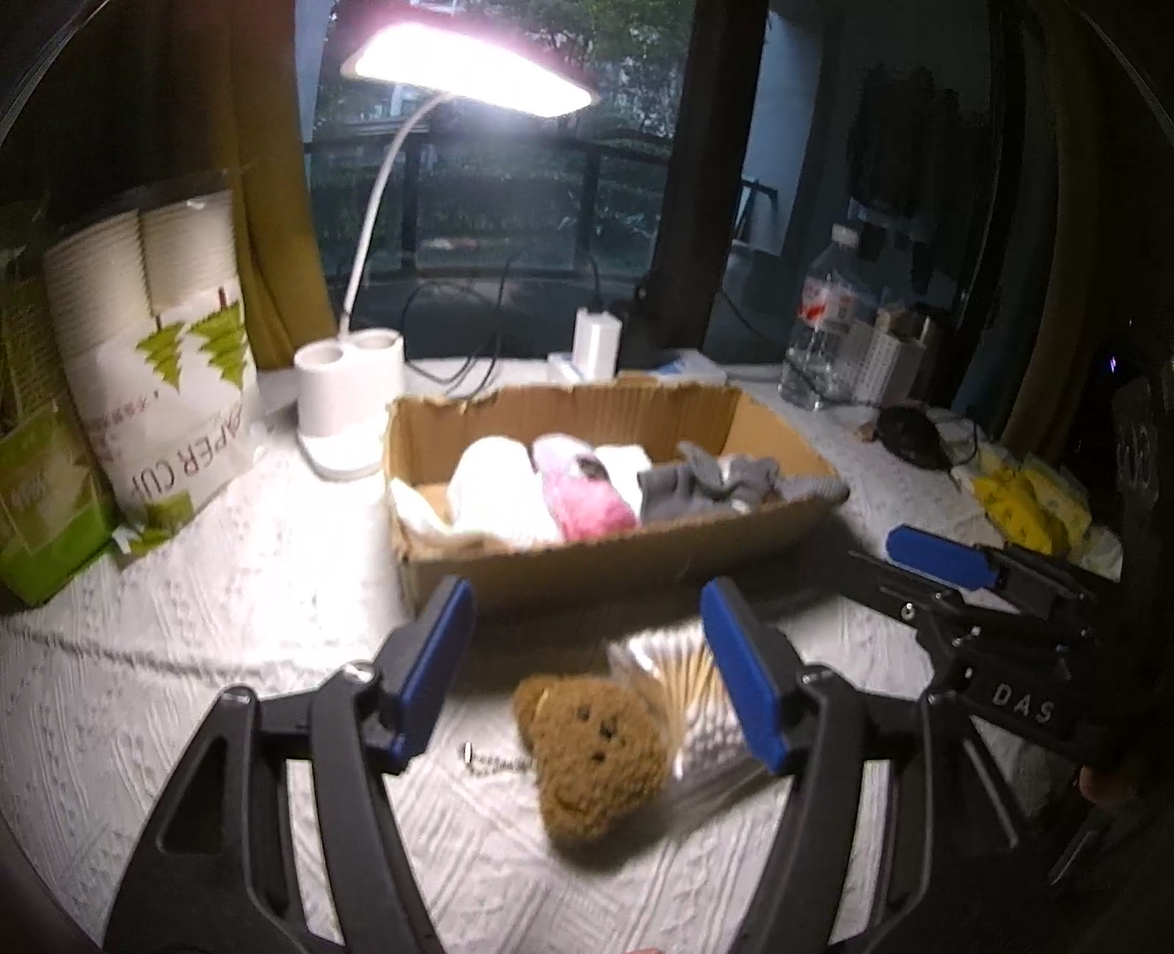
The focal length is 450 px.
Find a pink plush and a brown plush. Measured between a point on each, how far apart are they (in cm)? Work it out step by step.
Pink plush: at (585, 508), depth ≈ 21.5 cm
Brown plush: at (593, 737), depth ≈ 14.9 cm
Gap across the image ≈ 8.3 cm
Depth gap = 21.5 - 14.9 = 6.6 cm
Total distance = √(gap across the image² + depth gap²) = √(8.3² + 6.6²) = 10.6 cm
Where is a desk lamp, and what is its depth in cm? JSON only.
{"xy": [348, 376], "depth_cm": 28.9}
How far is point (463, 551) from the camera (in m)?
0.170
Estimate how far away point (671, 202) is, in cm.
49.3
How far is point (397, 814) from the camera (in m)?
0.131
